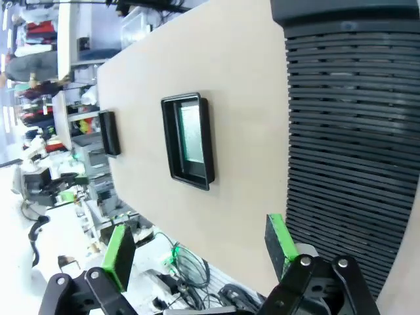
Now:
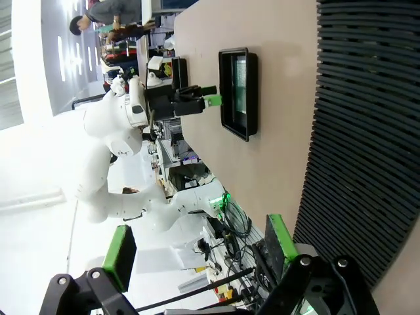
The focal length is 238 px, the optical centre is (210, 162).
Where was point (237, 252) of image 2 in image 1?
[200, 303]
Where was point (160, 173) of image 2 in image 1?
[92, 236]
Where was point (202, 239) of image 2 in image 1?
[156, 298]
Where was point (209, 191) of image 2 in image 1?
[156, 248]
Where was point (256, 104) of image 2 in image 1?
[212, 151]
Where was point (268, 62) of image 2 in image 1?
[223, 104]
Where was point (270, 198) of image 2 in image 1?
[241, 244]
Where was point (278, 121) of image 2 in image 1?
[241, 165]
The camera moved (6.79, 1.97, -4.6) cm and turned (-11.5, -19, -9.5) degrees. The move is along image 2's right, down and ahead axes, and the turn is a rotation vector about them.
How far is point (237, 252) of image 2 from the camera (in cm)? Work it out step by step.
Same point in image 1: (200, 303)
Lens distortion: too large to triangulate
Depth by eye ≈ 112.0 cm
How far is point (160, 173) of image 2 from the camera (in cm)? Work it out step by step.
Same point in image 1: (92, 236)
Lens distortion: too large to triangulate
Depth by eye ≈ 287.6 cm
